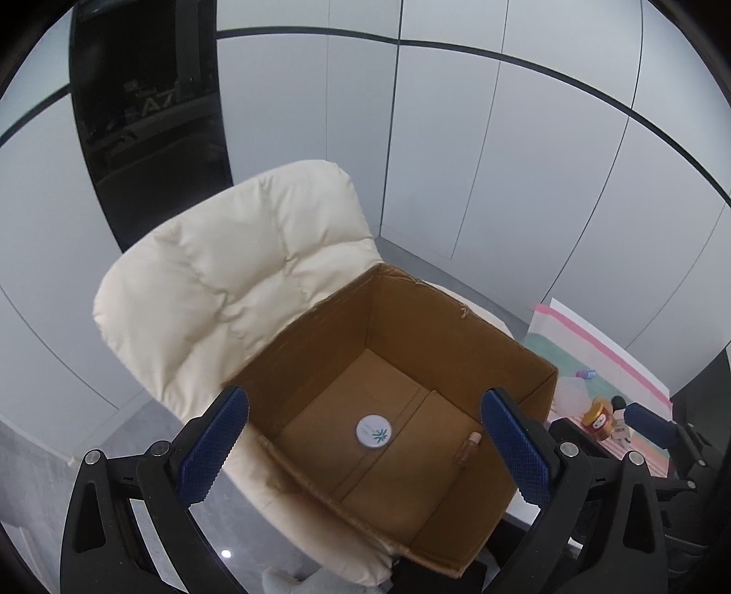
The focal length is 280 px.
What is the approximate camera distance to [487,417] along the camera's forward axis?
10.1 cm

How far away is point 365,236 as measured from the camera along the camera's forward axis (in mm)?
543

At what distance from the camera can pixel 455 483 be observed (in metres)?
0.373

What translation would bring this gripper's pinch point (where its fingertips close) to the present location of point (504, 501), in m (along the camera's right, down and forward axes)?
(0.134, 0.148, 0.066)

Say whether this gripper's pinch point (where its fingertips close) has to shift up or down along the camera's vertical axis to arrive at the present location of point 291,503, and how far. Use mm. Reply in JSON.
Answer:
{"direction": "down", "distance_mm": 197}

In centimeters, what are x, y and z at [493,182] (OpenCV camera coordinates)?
(49.2, -48.1, 90.7)

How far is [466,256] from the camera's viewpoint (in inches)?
47.04

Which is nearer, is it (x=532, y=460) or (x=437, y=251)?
(x=532, y=460)

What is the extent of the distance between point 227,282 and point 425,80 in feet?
3.407

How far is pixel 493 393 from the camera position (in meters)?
0.098

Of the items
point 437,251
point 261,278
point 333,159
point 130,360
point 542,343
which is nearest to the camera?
point 130,360

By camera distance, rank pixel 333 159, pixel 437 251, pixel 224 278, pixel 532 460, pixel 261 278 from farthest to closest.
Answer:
1. pixel 437 251
2. pixel 333 159
3. pixel 261 278
4. pixel 224 278
5. pixel 532 460

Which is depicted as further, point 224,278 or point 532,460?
point 224,278

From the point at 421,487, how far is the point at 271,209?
51.6 cm

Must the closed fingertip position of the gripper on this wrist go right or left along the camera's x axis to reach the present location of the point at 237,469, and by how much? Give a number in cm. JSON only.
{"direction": "left", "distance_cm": 15.9}

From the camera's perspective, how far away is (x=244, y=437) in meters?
0.337

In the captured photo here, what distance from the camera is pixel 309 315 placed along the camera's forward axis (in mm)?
325

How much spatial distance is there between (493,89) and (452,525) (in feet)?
3.787

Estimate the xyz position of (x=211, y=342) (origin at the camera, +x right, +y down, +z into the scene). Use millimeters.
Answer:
(-234, 51, 386)

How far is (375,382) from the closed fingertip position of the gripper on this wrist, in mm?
381

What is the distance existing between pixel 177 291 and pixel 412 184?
110.6 centimetres

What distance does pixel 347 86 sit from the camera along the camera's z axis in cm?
75.0

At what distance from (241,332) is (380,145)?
1.021 m

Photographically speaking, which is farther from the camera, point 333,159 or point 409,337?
point 333,159

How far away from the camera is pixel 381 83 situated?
84.3cm

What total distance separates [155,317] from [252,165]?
0.600 meters

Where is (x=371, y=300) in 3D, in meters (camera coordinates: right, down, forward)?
(0.013, -0.014, 0.441)
